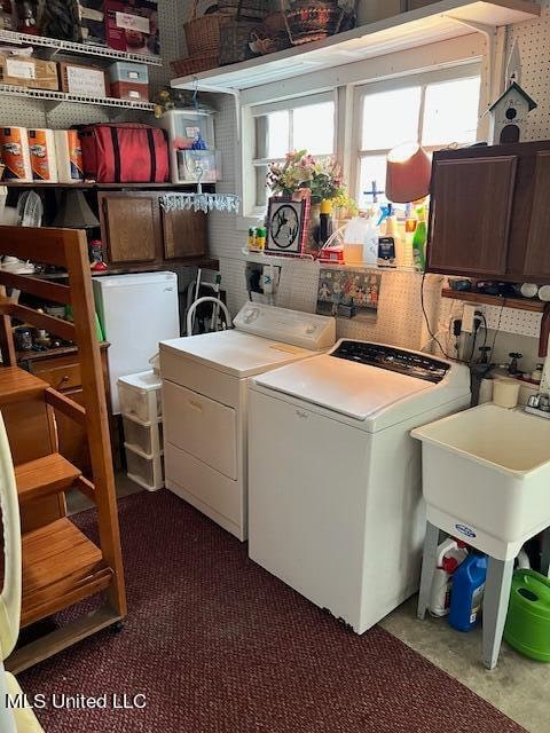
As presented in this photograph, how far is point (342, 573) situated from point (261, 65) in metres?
2.30

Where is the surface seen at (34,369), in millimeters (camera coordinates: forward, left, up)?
(2902, 1257, -15)

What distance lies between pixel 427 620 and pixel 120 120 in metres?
3.27

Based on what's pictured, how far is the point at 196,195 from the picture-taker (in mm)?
3377

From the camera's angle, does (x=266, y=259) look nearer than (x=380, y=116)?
No

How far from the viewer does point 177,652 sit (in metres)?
2.03

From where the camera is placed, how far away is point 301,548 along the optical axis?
225 centimetres

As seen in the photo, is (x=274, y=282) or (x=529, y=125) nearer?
(x=529, y=125)

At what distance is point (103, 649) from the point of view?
2.04 meters

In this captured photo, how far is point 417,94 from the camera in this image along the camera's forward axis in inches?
98.8

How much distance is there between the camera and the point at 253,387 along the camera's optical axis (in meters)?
2.33

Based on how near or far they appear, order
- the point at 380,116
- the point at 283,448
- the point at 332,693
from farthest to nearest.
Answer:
the point at 380,116 → the point at 283,448 → the point at 332,693

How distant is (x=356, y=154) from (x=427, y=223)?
0.85 metres

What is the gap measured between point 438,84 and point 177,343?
66.8 inches

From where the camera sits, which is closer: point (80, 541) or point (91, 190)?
point (80, 541)

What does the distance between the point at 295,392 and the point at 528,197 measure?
106 cm

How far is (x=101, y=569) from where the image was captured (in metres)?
2.02

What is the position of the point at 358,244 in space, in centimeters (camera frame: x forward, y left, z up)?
(262, -39, 58)

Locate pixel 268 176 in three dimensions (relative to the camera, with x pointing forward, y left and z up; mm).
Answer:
(2998, 34, 1026)

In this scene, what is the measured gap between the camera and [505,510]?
69.1 inches

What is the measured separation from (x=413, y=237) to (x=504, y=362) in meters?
0.66

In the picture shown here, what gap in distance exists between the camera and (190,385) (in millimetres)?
2701

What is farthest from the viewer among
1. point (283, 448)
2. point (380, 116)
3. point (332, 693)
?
point (380, 116)
